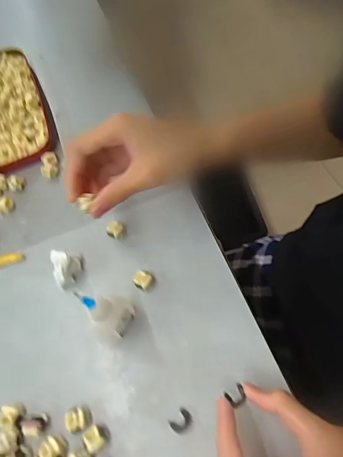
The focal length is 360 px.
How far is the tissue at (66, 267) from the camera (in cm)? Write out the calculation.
Endpoints: (63, 251), (63, 290)
Actual size ≈ 3.6 cm
Size in pixels = 290 - 251 = 39 px
Depth = focal length * actual size / size in pixels = 360 * 3.6 / 39 = 33.2 cm
